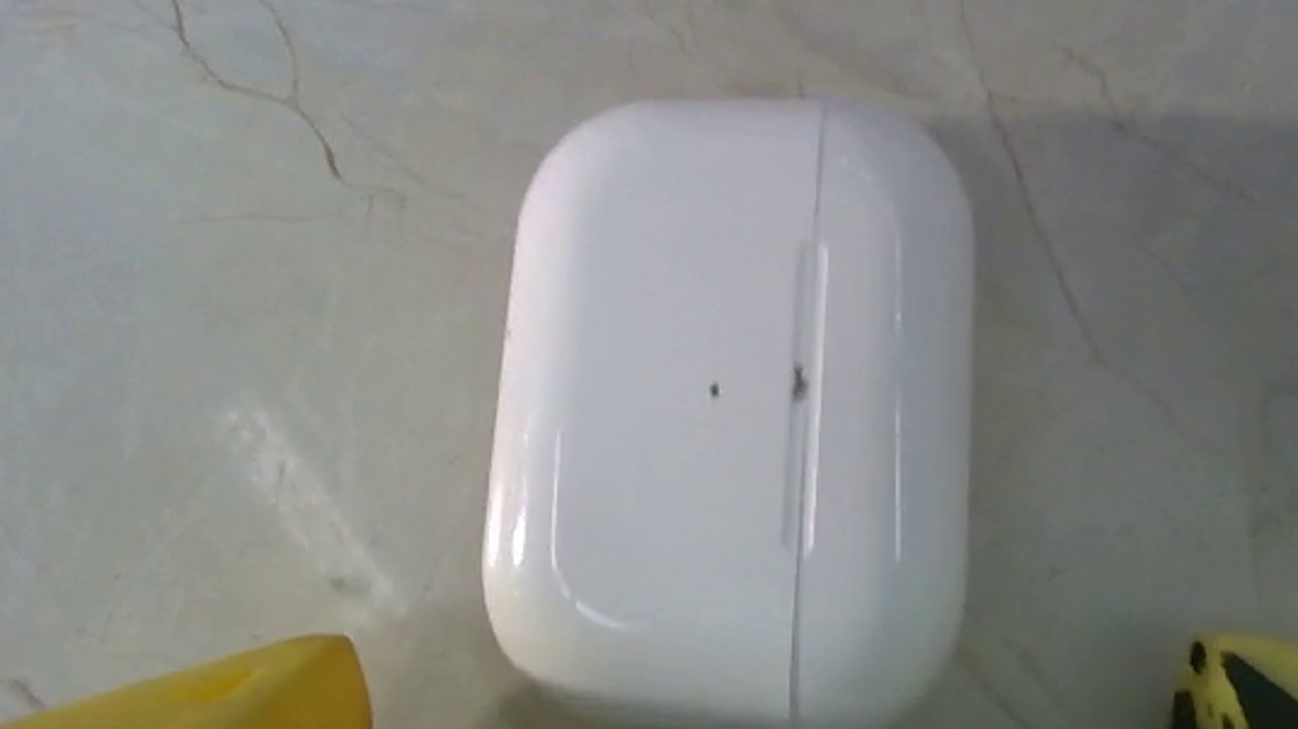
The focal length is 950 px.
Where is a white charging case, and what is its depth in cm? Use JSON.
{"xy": [725, 526], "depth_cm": 8.1}
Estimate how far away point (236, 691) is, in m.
0.078
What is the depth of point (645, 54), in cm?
11.0
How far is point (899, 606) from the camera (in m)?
0.081
